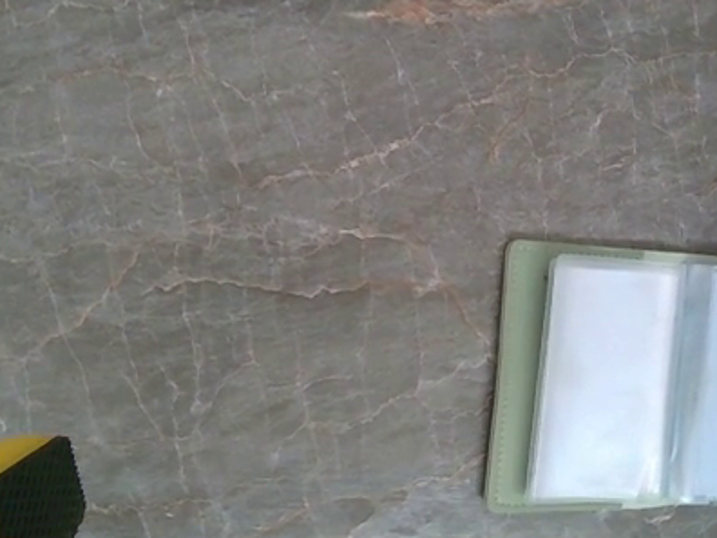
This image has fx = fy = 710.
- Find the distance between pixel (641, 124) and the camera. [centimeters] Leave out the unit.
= 27.6
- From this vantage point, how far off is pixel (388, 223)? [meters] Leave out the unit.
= 0.263
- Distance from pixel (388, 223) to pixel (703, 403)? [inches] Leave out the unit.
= 5.9
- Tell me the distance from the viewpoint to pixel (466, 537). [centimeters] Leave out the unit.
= 28.1
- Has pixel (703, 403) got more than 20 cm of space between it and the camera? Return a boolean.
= true
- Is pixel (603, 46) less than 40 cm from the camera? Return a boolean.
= true
